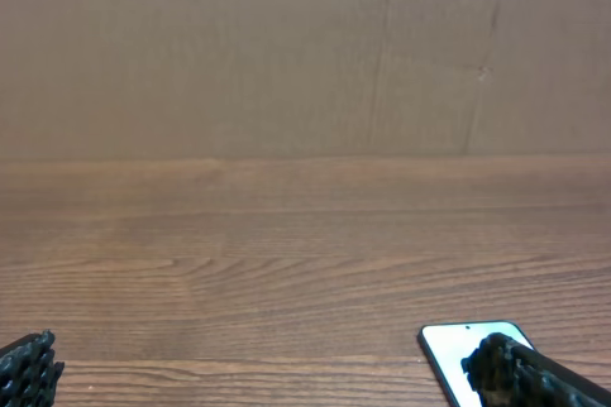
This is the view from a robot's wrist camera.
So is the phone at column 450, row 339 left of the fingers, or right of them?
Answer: Confirmed: right.
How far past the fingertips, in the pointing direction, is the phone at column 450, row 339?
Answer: Roughly 161 mm ahead of the tips.
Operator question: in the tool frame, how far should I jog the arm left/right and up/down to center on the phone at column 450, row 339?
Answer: Go 149 mm to the right and 146 mm down.
